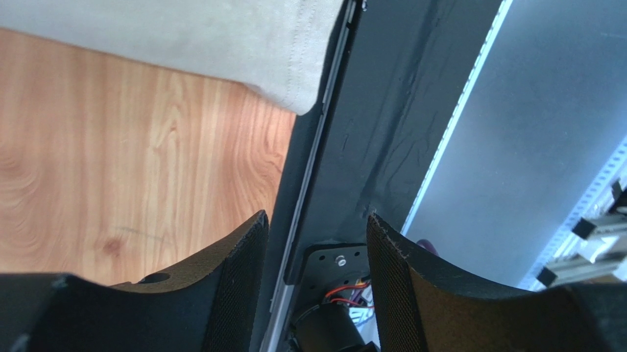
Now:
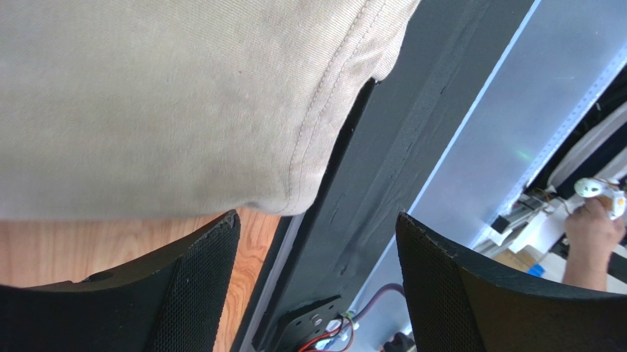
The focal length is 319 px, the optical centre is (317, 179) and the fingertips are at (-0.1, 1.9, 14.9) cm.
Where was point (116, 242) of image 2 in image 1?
[165, 108]
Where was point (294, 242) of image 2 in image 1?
[312, 167]
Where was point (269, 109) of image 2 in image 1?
[267, 11]
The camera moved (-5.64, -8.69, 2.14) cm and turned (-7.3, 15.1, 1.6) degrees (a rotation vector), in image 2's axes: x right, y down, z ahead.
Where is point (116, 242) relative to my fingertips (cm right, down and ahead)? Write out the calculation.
Match in image 1: (165, 108)
Lens distortion: small
Corrected for the turn = (165, 108) rotated by (7.3, -15.1, -1.6) degrees = (30, 52)
Disparity in y = 52 − 242 = -190 px
Pixels from centre = 52 − 179 = -127 px
Depth = (focal length × move down − pixels from centre × move ahead) ÷ disparity = (319 × (-8.69) − (-127) × 2.14) ÷ (-190) = (-2772.11 − (-271.78)) ÷ (-190) = -2500.33 ÷ (-190) = 13.2 cm
Right of the camera = (x − centre x) × depth ÷ focal length = (116 − 317) × 13.2 ÷ 319 = -8.3 cm
Down from the camera = (y − centre y) × depth ÷ focal length = (242 − 179) × 13.2 ÷ 319 = 2.6 cm
From the fingertips = (right, down, depth) − fingertips = (-8.3, 2.6, 13.2) − (-0.1, 1.9, 14.9) = (-8.2, 0.7, -1.7) cm
Is that point where the fingertips would close? no
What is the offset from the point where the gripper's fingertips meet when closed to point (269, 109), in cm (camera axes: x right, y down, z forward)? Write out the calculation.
Match in image 1: (267, 11)
Lens distortion: small
Corrected for the turn = (267, 11) rotated by (7.3, -15.1, -1.6) degrees = (160, -60)
Disparity in y = -60 − 109 = -169 px
Pixels from centre = -60 − 179 = -239 px
Depth = (focal length × move down − pixels from centre × move ahead) ÷ disparity = (319 × (-8.69) − (-239) × 2.14) ÷ (-169) = (-2772.11 − (-511.46)) ÷ (-169) = -2260.65 ÷ (-169) = 13.4 cm
Right of the camera = (x − centre x) × depth ÷ focal length = (269 − 317) × 13.4 ÷ 319 = -2.0 cm
Down from the camera = (y − centre y) × depth ÷ focal length = (109 − 179) × 13.4 ÷ 319 = -2.9 cm
From the fingertips = (right, down, depth) − fingertips = (-2.0, -2.9, 13.4) − (-0.1, 1.9, 14.9) = (-1.9, -4.8, -1.5) cm
Is that point where the fingertips would close? no
